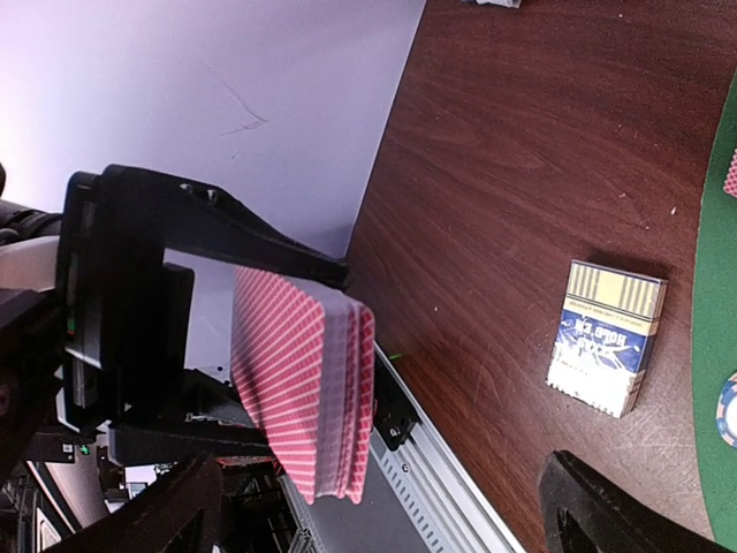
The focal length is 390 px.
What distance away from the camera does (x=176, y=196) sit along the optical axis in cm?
10.9

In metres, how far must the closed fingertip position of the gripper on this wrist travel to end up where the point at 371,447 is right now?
0.43

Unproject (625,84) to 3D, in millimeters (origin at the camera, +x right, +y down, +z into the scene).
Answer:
(177, -133, 213)

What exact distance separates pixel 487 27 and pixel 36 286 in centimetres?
40.6

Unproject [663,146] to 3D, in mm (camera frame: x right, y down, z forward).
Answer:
(187, -82, 195)

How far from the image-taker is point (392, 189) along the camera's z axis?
468 millimetres

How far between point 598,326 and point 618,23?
222mm

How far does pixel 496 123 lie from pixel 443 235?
4.81 inches

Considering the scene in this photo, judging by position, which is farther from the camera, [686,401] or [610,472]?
[610,472]

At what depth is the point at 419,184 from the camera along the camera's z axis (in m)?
0.42

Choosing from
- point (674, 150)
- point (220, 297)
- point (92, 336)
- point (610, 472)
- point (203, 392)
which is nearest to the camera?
point (92, 336)

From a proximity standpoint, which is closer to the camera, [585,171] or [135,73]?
[585,171]

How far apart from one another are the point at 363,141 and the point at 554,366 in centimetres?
40.8

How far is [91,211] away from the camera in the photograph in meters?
0.10

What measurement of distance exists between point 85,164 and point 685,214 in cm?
61.9

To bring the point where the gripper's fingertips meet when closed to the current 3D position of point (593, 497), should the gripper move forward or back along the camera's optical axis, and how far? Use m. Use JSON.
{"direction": "back", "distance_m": 0.024}

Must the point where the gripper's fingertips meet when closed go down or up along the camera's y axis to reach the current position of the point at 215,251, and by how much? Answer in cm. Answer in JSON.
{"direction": "up", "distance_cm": 6.1}

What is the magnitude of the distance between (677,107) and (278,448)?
0.29m

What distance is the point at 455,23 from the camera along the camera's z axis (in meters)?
0.36

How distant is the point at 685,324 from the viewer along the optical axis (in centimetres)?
18.5

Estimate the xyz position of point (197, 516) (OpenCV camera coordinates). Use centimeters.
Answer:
(-4.6, 6.3, 8.1)

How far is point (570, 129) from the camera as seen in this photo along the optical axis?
258 mm

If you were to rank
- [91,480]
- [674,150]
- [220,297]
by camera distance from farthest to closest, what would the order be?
1. [91,480]
2. [220,297]
3. [674,150]

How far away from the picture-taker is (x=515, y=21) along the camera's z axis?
0.964ft

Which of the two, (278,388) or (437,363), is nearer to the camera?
(278,388)

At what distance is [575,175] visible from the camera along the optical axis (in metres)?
0.26

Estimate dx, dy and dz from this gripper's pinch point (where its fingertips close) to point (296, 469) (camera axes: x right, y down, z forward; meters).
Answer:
(-0.025, 0.005, 0.015)
